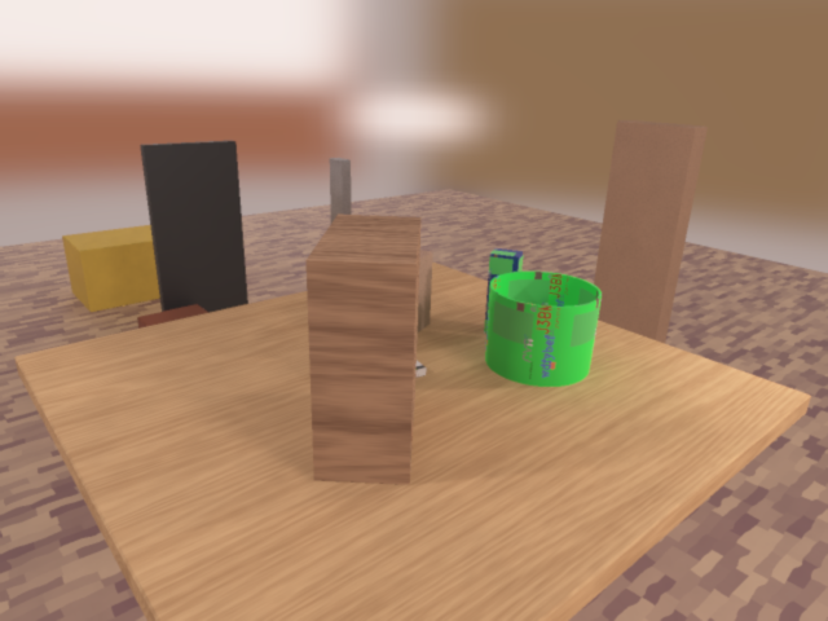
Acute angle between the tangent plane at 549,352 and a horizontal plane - 89°
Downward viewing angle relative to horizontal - 21°
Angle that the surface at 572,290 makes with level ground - 90°
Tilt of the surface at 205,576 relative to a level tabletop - 0°
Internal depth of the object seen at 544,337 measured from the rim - 4.5 inches
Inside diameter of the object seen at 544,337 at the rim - 5.8 inches
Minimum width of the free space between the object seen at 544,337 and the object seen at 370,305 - 5.2 inches
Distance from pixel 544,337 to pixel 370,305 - 12.8 inches
